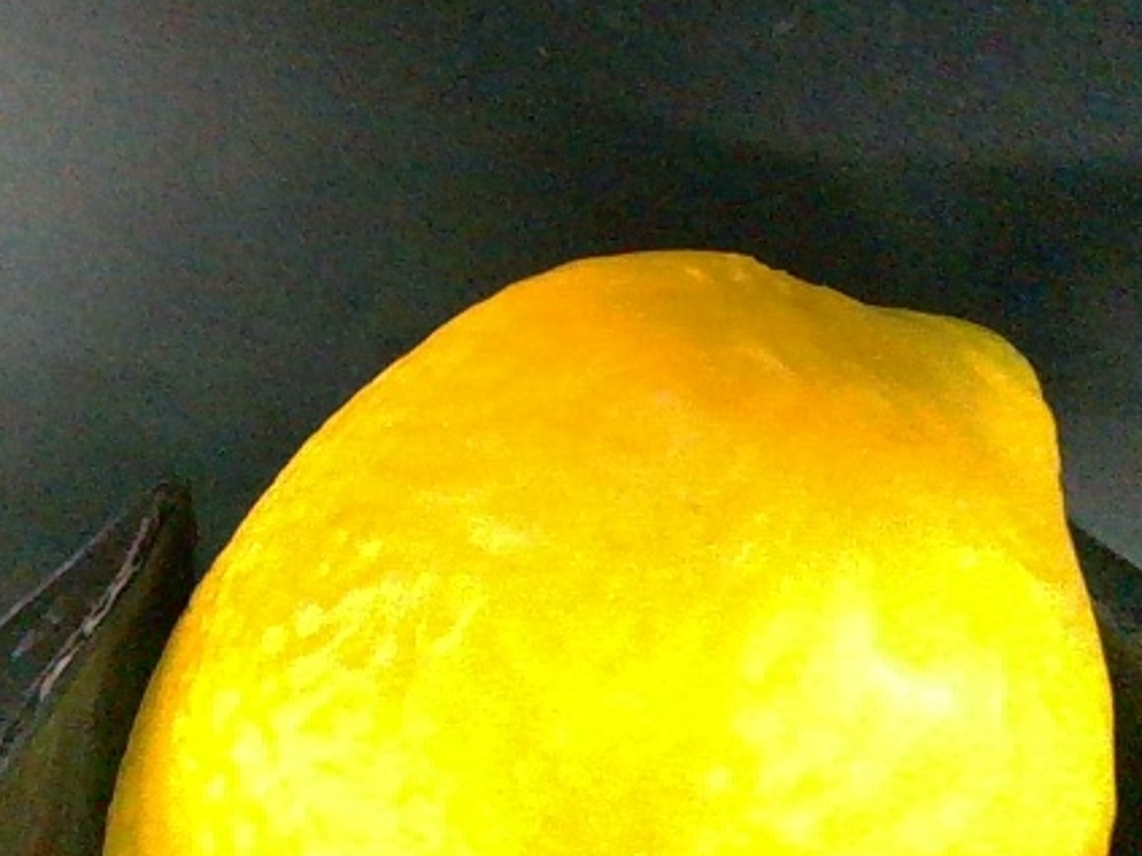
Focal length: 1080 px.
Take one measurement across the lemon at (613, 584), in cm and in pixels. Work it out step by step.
True size ≈ 5.9 cm
Edge pixels: (201, 584), (1083, 584)
Size in the image = 1083 - 201 = 882 px
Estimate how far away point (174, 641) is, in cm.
7.6
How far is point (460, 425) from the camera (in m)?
0.068
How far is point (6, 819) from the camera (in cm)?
6.6
